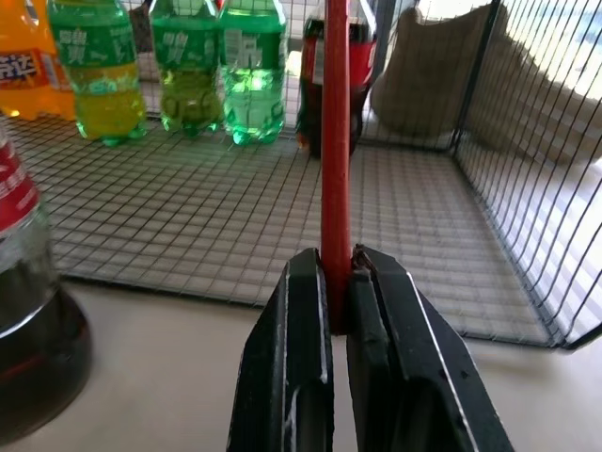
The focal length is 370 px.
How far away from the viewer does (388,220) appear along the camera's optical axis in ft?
0.879

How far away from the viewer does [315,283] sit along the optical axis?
7.6 centimetres

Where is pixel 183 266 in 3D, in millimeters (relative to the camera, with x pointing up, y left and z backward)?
(-23, 63, -207)

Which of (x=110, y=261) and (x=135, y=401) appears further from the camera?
(x=110, y=261)

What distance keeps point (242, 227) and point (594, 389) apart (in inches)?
7.83

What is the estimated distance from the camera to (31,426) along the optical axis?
134 mm

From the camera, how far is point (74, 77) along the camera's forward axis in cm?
29.8

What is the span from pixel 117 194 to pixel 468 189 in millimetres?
282

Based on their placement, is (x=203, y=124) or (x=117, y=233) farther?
(x=203, y=124)

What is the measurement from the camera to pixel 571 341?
180 mm

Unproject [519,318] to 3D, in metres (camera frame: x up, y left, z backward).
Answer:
(-0.049, -0.117, -0.193)

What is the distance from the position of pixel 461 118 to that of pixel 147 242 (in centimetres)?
32.3

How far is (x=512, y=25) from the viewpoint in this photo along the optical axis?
319 mm

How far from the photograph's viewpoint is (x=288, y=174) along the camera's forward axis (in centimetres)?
31.3

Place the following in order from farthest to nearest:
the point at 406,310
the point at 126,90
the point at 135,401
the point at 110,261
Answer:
1. the point at 126,90
2. the point at 110,261
3. the point at 135,401
4. the point at 406,310

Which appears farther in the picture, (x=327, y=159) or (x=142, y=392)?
(x=142, y=392)

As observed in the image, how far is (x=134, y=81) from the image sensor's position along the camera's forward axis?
31.7cm

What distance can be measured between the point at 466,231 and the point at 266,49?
0.215m

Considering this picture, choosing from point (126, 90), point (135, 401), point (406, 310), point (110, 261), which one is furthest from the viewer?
point (126, 90)

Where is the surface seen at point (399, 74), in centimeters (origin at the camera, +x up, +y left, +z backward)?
(15.3, -10.5, -37.5)

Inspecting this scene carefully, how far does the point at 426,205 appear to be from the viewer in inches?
11.41

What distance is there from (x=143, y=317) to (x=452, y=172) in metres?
0.290

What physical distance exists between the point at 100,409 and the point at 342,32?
0.516 ft
